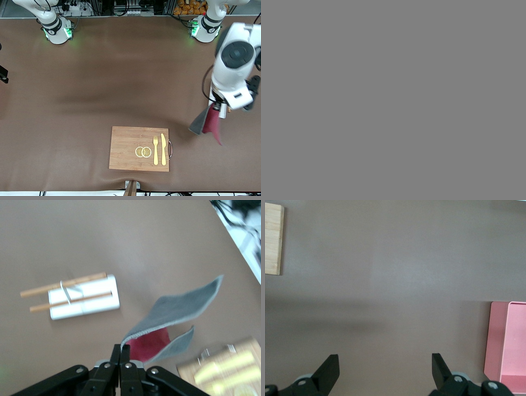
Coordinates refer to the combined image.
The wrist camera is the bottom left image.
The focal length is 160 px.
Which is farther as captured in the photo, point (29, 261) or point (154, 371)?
point (29, 261)

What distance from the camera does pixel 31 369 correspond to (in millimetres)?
524

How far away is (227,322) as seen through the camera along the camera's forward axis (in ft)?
1.559

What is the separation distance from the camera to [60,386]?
96 mm

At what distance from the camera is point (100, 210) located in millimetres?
570

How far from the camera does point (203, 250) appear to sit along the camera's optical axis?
51.0 cm

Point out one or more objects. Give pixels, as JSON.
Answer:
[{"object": "flat white tray", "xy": [83, 302]}]

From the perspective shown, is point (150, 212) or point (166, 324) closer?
point (166, 324)

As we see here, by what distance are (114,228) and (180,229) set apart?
227mm

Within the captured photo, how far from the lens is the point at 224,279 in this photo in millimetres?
491

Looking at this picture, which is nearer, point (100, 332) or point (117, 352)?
point (117, 352)

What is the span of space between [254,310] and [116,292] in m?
0.426

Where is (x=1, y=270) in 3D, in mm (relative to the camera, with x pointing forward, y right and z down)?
(587, -488, -110)

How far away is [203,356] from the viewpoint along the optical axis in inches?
18.34

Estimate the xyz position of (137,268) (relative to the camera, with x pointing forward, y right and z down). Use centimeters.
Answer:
(52.7, 1.9, -10.3)

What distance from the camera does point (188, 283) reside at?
0.502m

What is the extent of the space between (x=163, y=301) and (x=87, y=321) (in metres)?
0.333

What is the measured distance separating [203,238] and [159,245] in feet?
0.482
